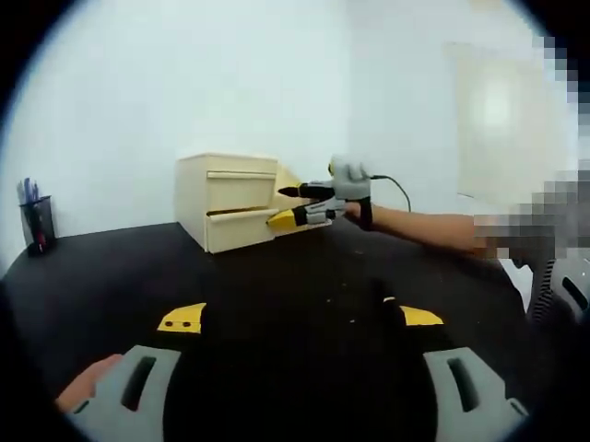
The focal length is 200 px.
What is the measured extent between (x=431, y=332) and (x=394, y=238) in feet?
1.351

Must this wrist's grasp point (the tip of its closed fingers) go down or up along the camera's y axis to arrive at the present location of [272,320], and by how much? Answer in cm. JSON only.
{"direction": "down", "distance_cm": 3.7}

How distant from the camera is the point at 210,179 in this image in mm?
254

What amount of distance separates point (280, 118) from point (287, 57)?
24.3cm

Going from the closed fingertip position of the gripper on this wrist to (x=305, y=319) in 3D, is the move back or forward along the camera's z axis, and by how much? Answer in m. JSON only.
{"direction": "forward", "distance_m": 0.036}

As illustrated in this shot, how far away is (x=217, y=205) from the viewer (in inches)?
10.79

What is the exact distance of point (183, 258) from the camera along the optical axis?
0.797 ft

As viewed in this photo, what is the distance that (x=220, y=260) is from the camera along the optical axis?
0.843ft

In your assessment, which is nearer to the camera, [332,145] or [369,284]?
[369,284]

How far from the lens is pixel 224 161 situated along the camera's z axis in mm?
264

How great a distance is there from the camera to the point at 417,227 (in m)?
0.320

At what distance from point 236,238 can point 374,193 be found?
696mm

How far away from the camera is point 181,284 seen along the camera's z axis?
0.595ft

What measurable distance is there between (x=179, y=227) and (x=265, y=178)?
22.8cm

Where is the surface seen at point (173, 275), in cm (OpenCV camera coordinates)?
(-15.1, 6.6, 19.5)

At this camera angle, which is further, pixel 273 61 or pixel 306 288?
pixel 273 61

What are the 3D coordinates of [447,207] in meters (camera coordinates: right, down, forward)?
(0.596, -0.054, 0.615)

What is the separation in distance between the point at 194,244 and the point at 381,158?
783 millimetres

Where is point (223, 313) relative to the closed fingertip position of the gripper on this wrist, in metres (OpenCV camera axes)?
(-0.065, 0.033, 0.028)

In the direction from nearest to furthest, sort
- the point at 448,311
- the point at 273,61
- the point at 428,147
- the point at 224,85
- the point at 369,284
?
the point at 448,311, the point at 369,284, the point at 224,85, the point at 273,61, the point at 428,147

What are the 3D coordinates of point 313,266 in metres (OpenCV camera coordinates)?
(0.021, 0.064, 0.270)

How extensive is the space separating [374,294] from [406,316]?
121 mm

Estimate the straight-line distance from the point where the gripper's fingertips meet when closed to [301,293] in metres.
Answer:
0.082

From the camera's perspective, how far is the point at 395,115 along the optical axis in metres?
0.687

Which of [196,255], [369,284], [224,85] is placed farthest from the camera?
[224,85]

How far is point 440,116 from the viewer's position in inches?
22.05

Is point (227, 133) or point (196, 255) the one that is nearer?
point (196, 255)
